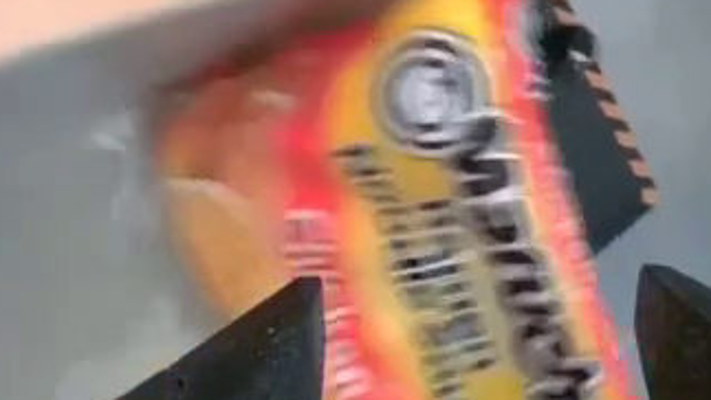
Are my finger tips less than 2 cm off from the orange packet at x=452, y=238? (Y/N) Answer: N
